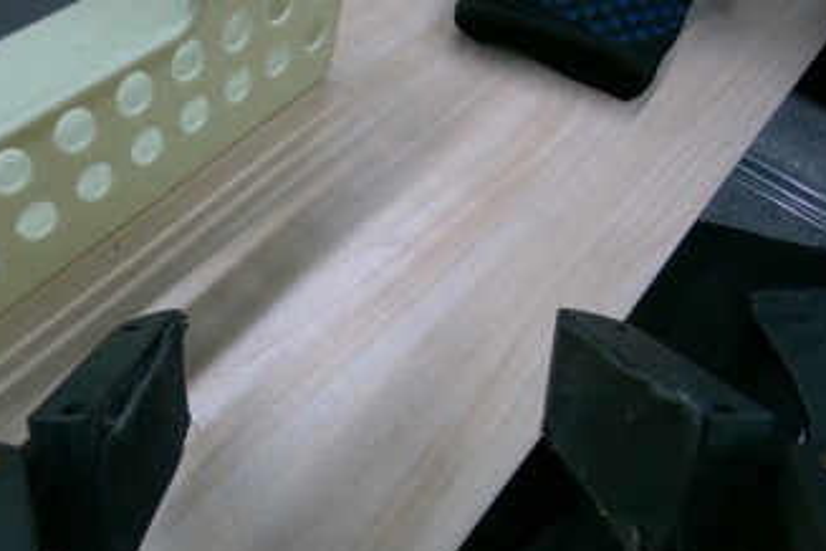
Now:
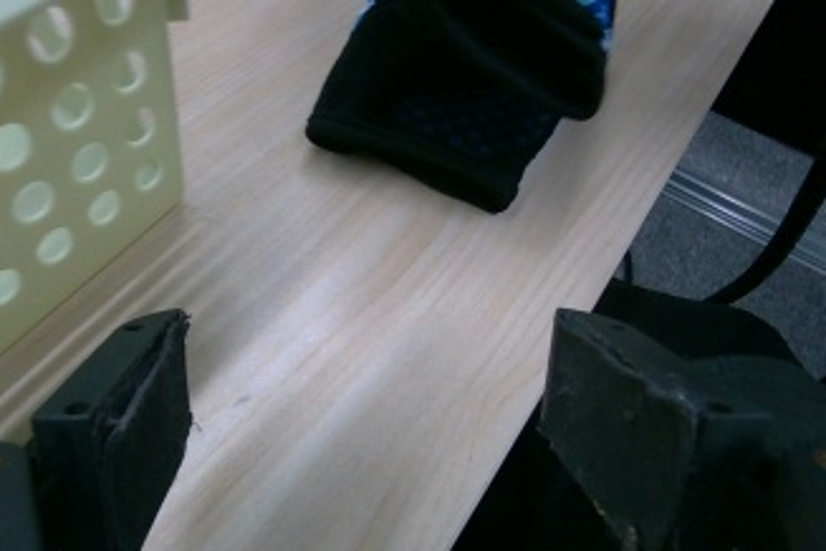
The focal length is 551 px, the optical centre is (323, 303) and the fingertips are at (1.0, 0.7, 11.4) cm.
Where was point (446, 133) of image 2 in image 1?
[588, 19]
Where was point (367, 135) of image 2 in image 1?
[517, 14]
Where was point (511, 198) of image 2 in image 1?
[645, 86]
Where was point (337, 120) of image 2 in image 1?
[487, 2]
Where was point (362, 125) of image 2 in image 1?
[513, 5]
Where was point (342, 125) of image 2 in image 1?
[493, 5]
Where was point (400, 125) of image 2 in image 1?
[545, 9]
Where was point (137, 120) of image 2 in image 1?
out of view
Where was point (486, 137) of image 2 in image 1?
[626, 26]
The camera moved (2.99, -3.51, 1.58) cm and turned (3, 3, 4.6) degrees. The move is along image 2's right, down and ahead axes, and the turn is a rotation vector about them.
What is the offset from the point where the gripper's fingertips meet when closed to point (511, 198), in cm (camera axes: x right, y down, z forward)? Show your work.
Same point in image 1: (645, 86)
Lens distortion: small
Without the rotation = (645, 86) rotated by (-3, -3, -4.6) degrees = (585, 101)
Disparity in y = 101 − 198 = -97 px
Pixels from centre = 101 − 303 = -202 px
Depth = (focal length × move down − pixels from centre × move ahead) ÷ disparity = (551 × (-3.51) − (-202) × 1.58) ÷ (-97) = (-1934.01 − (-319.16)) ÷ (-97) = -1614.85 ÷ (-97) = 16.6 cm
Right of the camera = (x − centre x) × depth ÷ focal length = (511 − 323) × 16.6 ÷ 551 = 5.7 cm
Down from the camera = (y − centre y) × depth ÷ focal length = (198 − 303) × 16.6 ÷ 551 = -3.2 cm
Offset = (right, down, depth) − fingertips = (5.7, -3.2, 16.6) − (1.0, 0.7, 11.4) = (4.7, -3.9, 5.2) cm
Between the fingers? no
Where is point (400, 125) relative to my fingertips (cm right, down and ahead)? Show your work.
Same point in image 1: (545, 9)
Lens distortion: small
Without the rotation = (545, 9) rotated by (-3, -3, -4.6) degrees = (485, 35)
Disparity in y = 35 − 125 = -90 px
Pixels from centre = 35 − 303 = -268 px
Depth = (focal length × move down − pixels from centre × move ahead) ÷ disparity = (551 × (-3.51) − (-268) × 1.58) ÷ (-90) = (-1934.01 − (-423.44)) ÷ (-90) = -1510.57 ÷ (-90) = 16.8 cm
Right of the camera = (x − centre x) × depth ÷ focal length = (400 − 323) × 16.8 ÷ 551 = 2.3 cm
Down from the camera = (y − centre y) × depth ÷ focal length = (125 − 303) × 16.8 ÷ 551 = -5.4 cm
Offset = (right, down, depth) − fingertips = (2.3, -5.4, 16.8) − (1.0, 0.7, 11.4) = (1.3, -6.1, 5.4) cm
Between the fingers? no
